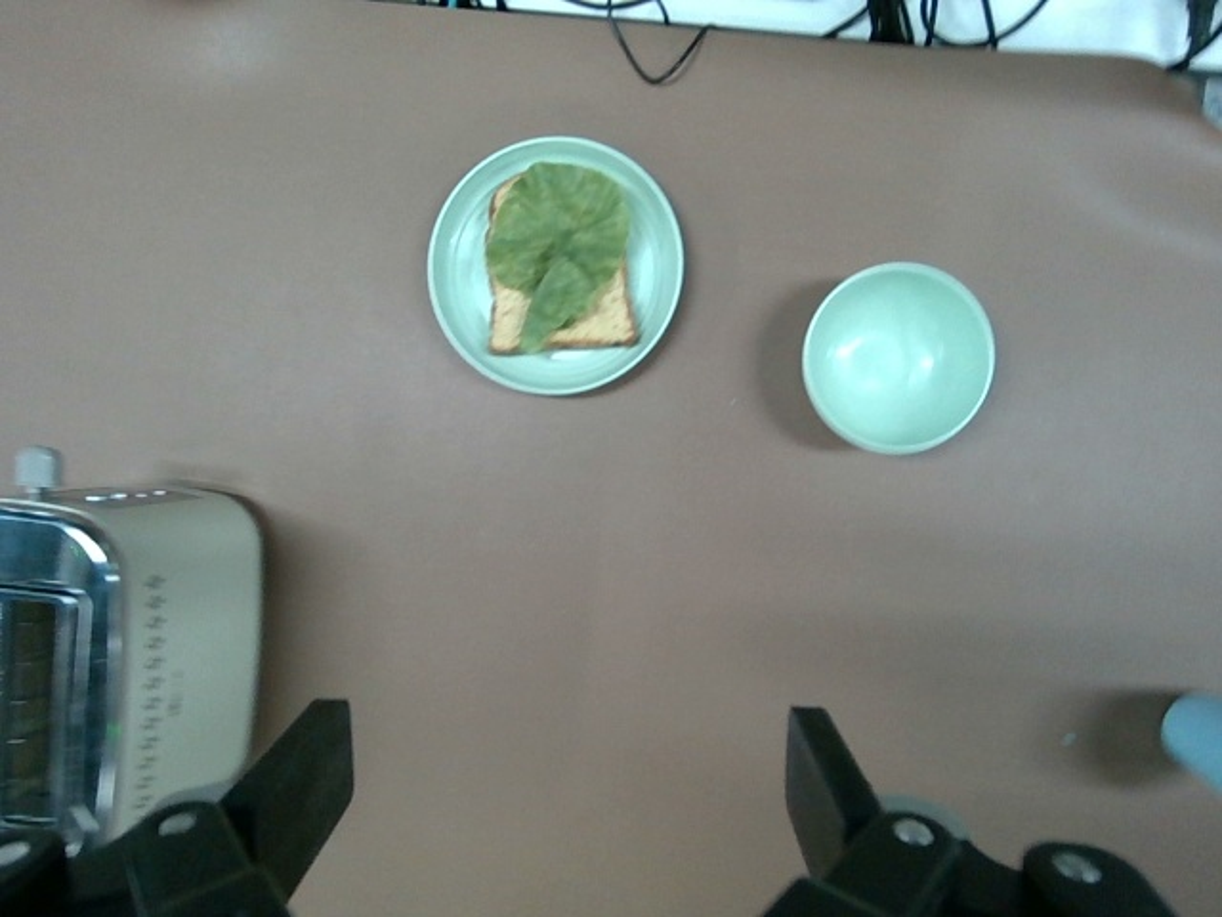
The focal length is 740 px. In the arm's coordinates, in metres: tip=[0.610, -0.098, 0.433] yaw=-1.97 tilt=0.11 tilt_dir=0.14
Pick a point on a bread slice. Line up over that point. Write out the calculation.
Bread slice: at (608, 325)
Spot straight below the gripper: (637, 547)
Offset right in the image ~ -0.017 m
Offset up in the image ~ 0.175 m
Image right, in the arm's axes = (cos(yaw), sin(yaw)) = (cos(-1.97), sin(-1.97)) = (-0.389, -0.921)
Image up, in the arm's axes = (-sin(yaw), cos(yaw)) = (0.921, -0.389)
Move = offset right * image right + offset up * image up = -0.017 * (-0.389, -0.921) + 0.175 * (0.921, -0.389) = (0.168, -0.052) m
New position = tip + move = (0.610, -0.098) + (0.168, -0.052) = (0.778, -0.150) m
Distance to move = sqrt(0.168**2 + (-0.052)**2) = 0.176 m
Already lined up (within 0.02 m)? 0.176 >= 0.02, so no
